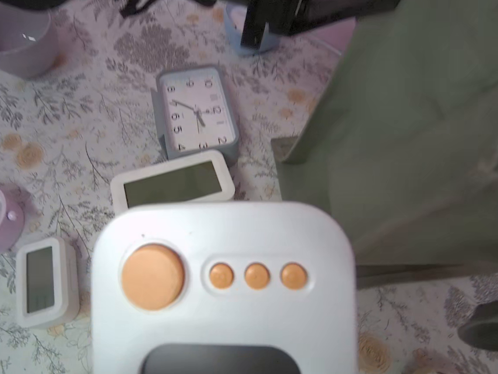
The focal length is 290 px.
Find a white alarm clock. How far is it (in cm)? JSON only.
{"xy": [47, 273], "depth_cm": 32.0}
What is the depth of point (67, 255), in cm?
33.8
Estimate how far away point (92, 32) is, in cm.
52.2
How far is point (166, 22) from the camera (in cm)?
53.7
